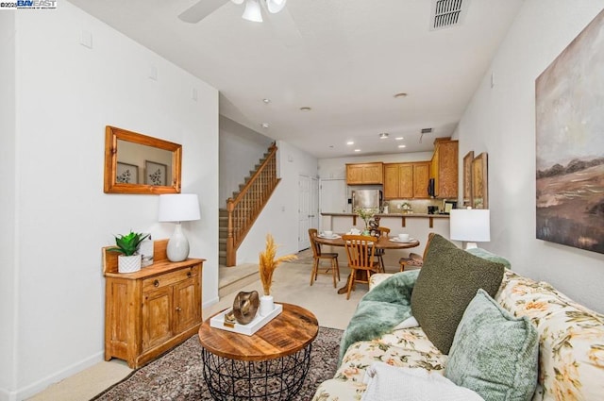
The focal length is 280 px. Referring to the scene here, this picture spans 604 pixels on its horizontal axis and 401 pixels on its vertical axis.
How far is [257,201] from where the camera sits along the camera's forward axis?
227 inches

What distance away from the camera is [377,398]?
845 millimetres

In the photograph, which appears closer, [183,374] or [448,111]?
[183,374]

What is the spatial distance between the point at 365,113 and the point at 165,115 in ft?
9.49

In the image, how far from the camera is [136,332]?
2.12m

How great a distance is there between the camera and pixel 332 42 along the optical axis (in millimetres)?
2492

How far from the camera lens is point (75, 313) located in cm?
208

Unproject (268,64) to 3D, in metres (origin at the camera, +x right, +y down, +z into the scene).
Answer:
(-0.34, -1.39, 2.90)

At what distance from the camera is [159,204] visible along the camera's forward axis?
268 cm

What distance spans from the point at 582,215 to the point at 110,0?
306 centimetres

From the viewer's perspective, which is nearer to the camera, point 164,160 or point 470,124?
point 164,160

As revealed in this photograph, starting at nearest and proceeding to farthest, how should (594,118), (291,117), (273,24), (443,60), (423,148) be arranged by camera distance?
(594,118) → (273,24) → (443,60) → (291,117) → (423,148)

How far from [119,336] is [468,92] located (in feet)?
14.6

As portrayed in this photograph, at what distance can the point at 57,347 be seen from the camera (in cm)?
197

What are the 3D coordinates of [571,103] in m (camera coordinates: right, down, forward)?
(1.23, -0.44, 1.30)

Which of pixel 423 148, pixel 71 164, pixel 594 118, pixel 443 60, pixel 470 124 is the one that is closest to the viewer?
pixel 594 118

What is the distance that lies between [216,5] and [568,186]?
205 cm

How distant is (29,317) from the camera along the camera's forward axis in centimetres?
183

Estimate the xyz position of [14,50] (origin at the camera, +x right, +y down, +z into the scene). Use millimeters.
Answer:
(-1801, -941, 1782)

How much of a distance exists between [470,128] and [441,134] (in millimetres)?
1974

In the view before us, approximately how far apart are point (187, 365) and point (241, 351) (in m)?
1.02

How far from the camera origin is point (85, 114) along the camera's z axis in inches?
84.9

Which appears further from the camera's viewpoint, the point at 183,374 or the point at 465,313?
the point at 183,374
